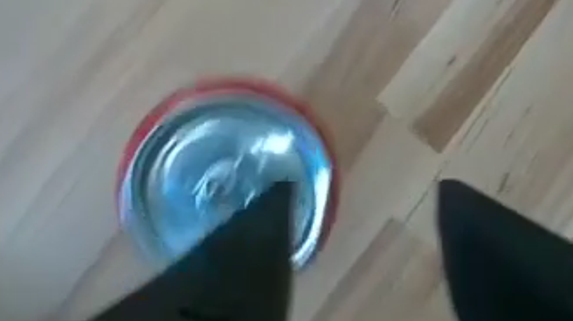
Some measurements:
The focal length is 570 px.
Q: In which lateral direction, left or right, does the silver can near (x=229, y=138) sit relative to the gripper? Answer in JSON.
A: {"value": "left"}
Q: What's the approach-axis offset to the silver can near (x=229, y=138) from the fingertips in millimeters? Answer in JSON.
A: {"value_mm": 43}
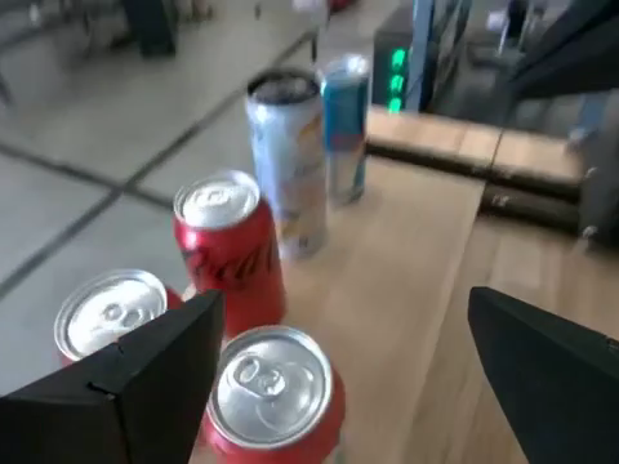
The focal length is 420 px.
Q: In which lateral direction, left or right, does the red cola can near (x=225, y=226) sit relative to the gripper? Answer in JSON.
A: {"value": "left"}
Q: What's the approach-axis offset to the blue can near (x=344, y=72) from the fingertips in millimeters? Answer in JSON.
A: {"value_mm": 256}
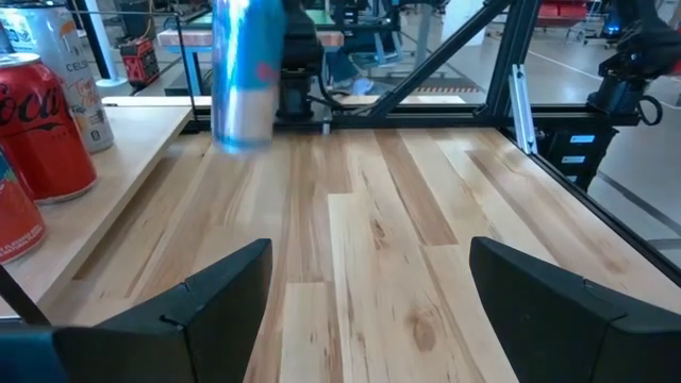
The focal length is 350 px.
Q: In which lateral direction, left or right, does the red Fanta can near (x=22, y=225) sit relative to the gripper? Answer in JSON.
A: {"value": "left"}
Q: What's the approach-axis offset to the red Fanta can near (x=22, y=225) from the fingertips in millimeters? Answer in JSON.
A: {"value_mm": 138}
